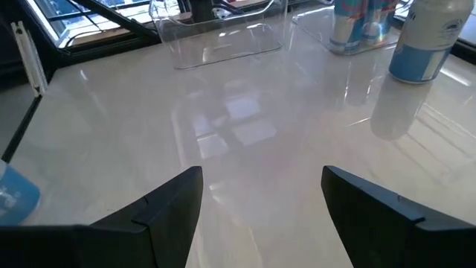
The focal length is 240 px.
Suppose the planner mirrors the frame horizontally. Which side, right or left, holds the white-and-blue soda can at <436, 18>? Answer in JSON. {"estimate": "left"}
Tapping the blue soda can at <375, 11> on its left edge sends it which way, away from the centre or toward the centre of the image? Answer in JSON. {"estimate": "away from the centre"}
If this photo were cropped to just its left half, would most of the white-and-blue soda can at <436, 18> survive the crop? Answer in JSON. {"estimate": "no"}
